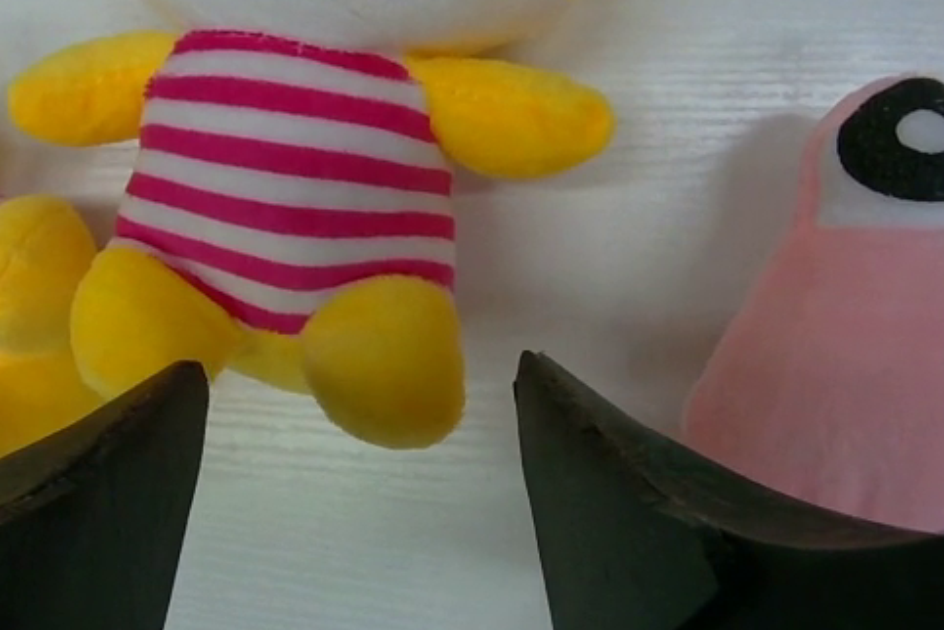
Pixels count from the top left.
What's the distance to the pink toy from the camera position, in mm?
132
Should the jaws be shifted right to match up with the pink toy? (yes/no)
Yes.
